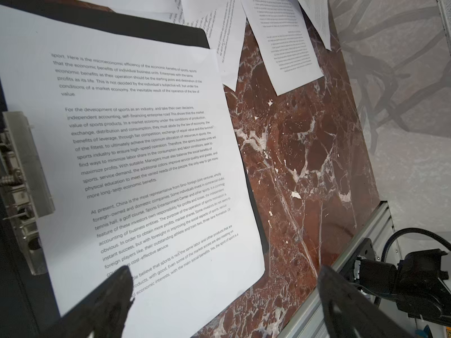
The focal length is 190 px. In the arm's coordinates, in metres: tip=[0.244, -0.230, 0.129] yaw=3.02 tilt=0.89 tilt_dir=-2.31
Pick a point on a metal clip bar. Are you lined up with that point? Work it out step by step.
Metal clip bar: at (24, 175)
Going straight down, the gripper lands at: (152, 247)
Gap right in the image ≈ -0.096 m
Gap up in the image ≈ 0.055 m
Image right, in the arm's axes = (cos(yaw), sin(yaw)) = (cos(3.02), sin(3.02)) = (-0.993, 0.121)
Image up, in the arm's axes = (-sin(yaw), cos(yaw)) = (-0.121, -0.993)
Move = gap right · image right + gap up · image up = -0.096 · (-0.993, 0.121) + 0.055 · (-0.121, -0.993) = (0.089, -0.066) m
New position = tip + move = (0.244, -0.230) + (0.089, -0.066) = (0.333, -0.296) m
Length of the move = √(0.089² + (-0.066)²) = 0.111 m
Lined up (within 0.02 m)? 0.111 ≥ 0.02, so no
